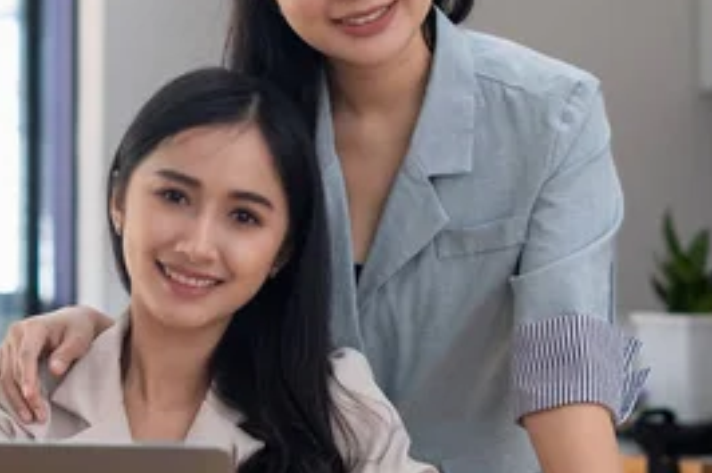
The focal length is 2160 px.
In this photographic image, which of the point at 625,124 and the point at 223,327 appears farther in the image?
the point at 625,124

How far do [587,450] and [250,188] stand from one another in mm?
387

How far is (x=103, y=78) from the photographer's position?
410 centimetres

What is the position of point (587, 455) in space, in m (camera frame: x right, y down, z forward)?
(0.21, 0.20, 1.94)

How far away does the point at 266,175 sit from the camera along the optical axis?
190 centimetres

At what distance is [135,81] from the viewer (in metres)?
4.13

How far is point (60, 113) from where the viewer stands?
180 inches

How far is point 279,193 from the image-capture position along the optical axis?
1.91 metres

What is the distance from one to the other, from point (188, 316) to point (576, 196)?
429 millimetres

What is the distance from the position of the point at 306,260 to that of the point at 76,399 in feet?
0.79

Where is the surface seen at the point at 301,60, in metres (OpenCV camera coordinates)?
(-0.05, -0.17, 2.13)

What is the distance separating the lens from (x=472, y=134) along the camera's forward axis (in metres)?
2.10

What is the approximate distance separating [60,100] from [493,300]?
2.59 metres

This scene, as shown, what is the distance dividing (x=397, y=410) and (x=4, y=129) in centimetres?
273

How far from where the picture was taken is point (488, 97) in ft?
6.95

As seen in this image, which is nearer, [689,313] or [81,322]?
[81,322]

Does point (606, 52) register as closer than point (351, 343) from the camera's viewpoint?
No

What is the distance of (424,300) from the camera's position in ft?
6.96

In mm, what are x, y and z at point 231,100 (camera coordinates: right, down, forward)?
(-111, -122, 1933)

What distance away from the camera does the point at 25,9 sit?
4640 mm

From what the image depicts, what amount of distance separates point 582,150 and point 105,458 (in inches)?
37.2
